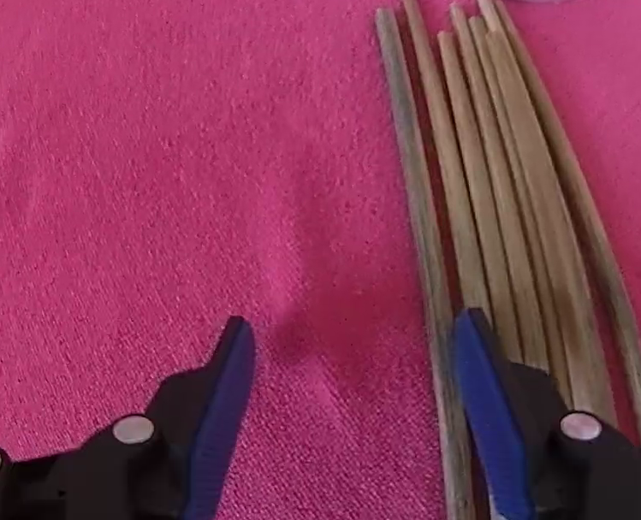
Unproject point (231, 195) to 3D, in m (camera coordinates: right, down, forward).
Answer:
(-0.025, -0.018, 0.146)

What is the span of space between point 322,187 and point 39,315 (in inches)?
3.62

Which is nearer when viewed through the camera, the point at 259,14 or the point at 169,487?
the point at 169,487

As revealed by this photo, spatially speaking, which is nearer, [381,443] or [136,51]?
[381,443]

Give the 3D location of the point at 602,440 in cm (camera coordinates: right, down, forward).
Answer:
(4.5, 3.1, 7.4)

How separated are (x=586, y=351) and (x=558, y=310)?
0.013 m

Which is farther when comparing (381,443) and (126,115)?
(126,115)

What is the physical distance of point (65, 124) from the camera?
0.524ft

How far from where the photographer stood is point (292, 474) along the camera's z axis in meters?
0.122

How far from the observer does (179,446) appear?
0.081 meters

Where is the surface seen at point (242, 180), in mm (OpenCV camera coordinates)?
(-22, -22, 147)

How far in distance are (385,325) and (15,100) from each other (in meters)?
0.153

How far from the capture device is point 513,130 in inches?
5.43

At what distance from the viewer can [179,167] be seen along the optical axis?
0.493ft

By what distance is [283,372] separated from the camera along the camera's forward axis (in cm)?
13.0

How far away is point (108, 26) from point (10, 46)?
48 mm

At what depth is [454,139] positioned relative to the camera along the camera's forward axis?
0.463 feet

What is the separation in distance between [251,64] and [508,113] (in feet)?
0.268

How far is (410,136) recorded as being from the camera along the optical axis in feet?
0.468

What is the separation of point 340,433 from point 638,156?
0.385 feet

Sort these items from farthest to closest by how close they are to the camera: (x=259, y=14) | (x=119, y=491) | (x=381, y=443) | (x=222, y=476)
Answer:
(x=259, y=14) > (x=381, y=443) > (x=222, y=476) > (x=119, y=491)

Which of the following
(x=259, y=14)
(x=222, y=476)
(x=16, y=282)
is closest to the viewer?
(x=222, y=476)

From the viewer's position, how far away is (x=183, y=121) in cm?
15.5
